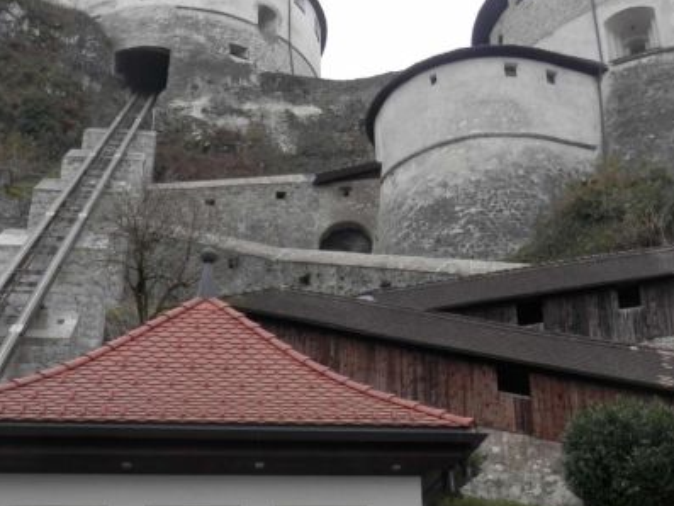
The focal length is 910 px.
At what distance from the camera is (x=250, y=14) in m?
43.6

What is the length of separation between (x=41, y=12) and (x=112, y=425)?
34710 mm

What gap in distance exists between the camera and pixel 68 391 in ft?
22.4

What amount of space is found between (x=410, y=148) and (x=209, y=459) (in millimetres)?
23770

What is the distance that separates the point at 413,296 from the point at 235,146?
1820cm

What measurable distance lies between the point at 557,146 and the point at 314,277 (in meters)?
10.9

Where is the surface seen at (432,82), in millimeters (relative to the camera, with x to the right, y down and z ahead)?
(3088, -5515, 29742)

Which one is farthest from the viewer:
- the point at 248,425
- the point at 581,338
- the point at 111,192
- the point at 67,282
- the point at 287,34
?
the point at 287,34

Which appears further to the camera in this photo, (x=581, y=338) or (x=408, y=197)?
(x=408, y=197)

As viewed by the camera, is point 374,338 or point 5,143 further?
point 5,143

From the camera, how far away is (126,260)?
68.3 feet

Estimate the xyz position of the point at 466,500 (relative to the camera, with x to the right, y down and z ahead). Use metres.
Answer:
(1.94, 3.72, 13.60)

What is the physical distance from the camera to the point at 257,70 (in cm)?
4050

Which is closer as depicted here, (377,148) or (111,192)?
(111,192)

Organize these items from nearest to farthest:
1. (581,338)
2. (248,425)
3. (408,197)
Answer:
(248,425), (581,338), (408,197)

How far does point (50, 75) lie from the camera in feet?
113

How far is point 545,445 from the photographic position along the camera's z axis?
45.8 feet

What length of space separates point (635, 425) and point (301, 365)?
6545 mm

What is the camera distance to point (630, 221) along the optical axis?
23.0 metres

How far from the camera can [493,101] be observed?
28877 millimetres

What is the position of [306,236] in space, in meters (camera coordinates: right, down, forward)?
(-0.99, -0.52, 29.96)

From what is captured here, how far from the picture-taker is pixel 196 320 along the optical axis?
8063mm

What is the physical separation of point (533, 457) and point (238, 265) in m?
10.7
